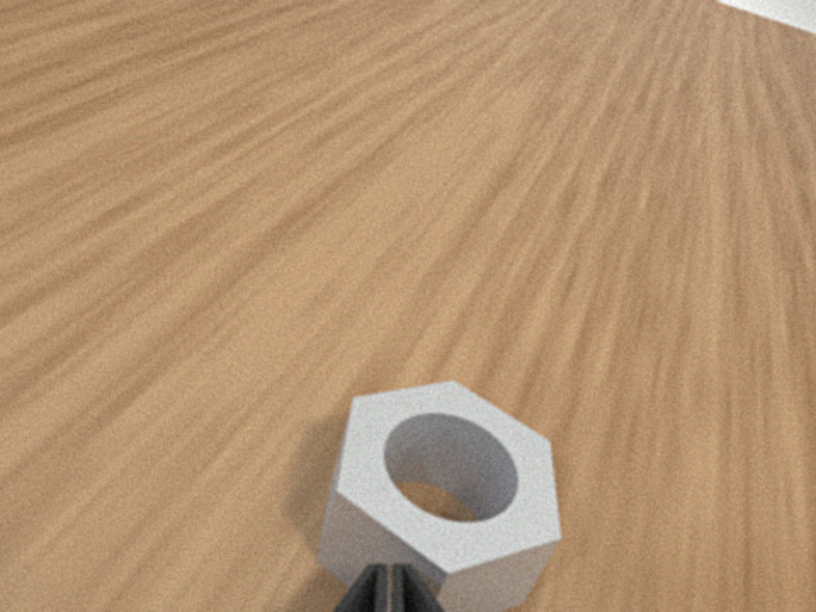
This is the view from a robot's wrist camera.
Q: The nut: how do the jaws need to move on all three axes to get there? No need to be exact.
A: The move is 0.01 m to the right, 0.01 m up and 0.03 m forward.
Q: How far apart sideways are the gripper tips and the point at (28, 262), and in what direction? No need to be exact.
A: About 0.09 m to the left.
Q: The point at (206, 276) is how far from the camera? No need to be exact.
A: Roughly 0.19 m from the viewpoint.
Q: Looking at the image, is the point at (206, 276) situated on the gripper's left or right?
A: From what I can see, left.
